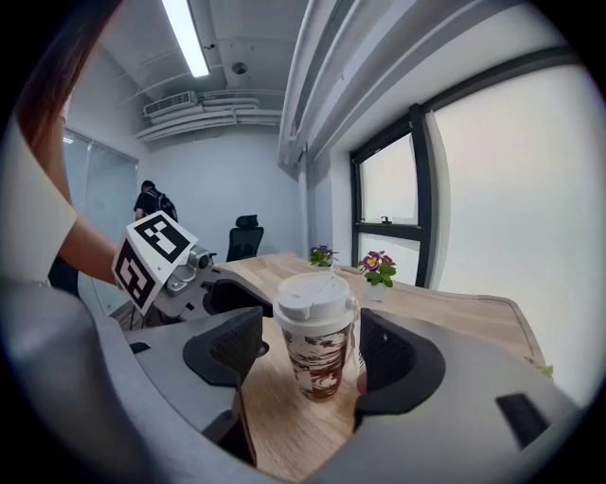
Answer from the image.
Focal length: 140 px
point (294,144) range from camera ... 1.69 meters.
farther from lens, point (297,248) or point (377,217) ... Point (297,248).
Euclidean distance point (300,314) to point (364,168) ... 1.71 meters.
